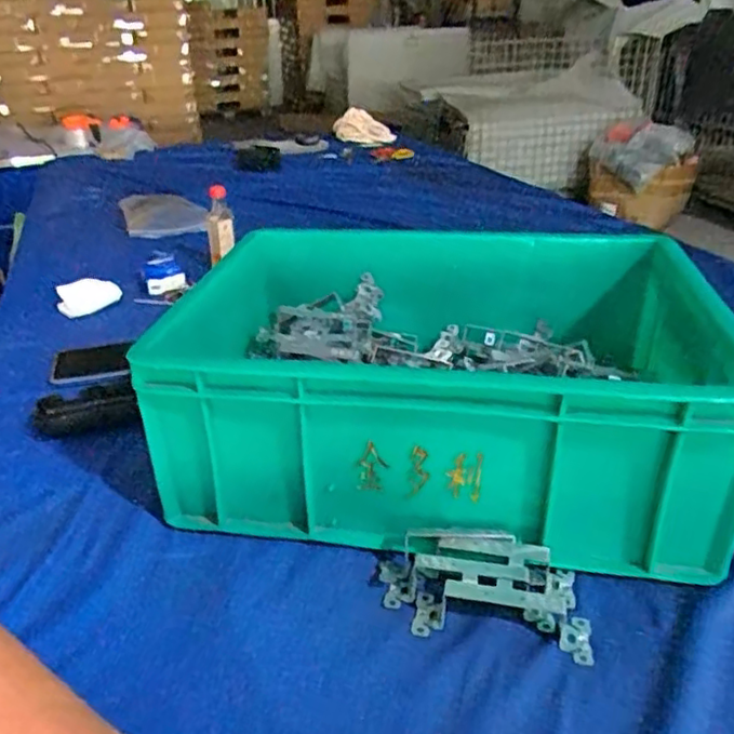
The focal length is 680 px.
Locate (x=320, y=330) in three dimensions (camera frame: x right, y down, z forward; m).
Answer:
(-0.044, -0.034, 0.633)

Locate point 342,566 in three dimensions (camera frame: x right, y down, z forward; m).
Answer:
(-0.017, 0.138, 0.469)

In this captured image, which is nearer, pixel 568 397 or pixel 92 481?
pixel 568 397

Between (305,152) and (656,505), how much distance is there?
4.574 feet

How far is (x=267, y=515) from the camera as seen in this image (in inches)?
19.39

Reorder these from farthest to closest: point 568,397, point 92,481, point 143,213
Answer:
point 143,213, point 92,481, point 568,397

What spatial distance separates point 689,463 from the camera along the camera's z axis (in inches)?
16.42

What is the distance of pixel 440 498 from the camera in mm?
462

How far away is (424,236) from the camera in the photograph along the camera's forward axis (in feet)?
2.154

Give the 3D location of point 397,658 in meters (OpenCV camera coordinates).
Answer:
(0.018, 0.180, 0.424)

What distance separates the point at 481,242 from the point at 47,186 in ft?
3.876

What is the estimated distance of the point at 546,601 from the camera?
0.409 meters

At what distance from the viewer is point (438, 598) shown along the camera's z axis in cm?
44.0

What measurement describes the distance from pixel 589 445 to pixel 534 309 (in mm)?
265

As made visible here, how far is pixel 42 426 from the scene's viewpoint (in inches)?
23.66

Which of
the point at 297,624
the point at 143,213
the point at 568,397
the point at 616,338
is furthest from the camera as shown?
the point at 143,213

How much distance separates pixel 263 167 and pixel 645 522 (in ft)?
4.355

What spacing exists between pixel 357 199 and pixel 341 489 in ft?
3.846

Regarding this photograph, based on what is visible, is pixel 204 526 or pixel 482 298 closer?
pixel 204 526

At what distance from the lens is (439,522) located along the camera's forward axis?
47.1 centimetres

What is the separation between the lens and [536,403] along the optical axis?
411 mm

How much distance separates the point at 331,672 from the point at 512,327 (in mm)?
371

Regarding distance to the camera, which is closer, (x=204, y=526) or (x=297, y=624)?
(x=297, y=624)
